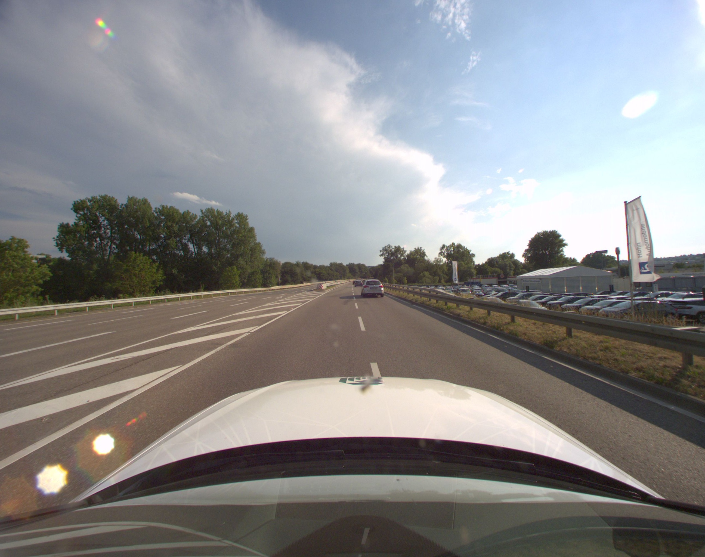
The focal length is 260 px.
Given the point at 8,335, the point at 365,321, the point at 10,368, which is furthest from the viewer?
the point at 8,335

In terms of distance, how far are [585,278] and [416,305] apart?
47.6m

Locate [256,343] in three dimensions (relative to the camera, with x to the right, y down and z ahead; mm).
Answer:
(-2455, 1597, 6417)

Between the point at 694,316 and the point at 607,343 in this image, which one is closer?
the point at 607,343

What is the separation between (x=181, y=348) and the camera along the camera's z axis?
19.5ft

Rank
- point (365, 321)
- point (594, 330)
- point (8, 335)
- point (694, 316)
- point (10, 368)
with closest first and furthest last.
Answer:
1. point (594, 330)
2. point (10, 368)
3. point (365, 321)
4. point (8, 335)
5. point (694, 316)

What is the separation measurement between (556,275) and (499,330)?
165 ft

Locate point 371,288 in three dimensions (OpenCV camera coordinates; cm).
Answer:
(106, 90, 2058)

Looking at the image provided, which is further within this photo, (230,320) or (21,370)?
(230,320)

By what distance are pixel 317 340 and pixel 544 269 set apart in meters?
62.9

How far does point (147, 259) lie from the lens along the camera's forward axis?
135 feet

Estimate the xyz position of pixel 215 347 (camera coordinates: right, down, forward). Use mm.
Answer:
(-3255, 1602, 6027)

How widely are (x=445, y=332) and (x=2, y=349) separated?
1245 centimetres

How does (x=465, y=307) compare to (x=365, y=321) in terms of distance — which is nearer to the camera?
(x=365, y=321)

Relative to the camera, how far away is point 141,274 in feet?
127

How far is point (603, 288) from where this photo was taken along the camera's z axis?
4562 cm

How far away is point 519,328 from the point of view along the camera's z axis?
6828 millimetres

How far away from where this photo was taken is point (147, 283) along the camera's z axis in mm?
41323

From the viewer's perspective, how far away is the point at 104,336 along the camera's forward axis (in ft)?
27.3

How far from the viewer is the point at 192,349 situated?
597 cm

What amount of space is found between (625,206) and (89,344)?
22.7 meters

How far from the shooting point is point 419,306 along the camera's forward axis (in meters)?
14.3

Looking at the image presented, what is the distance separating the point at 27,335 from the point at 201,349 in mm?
9828
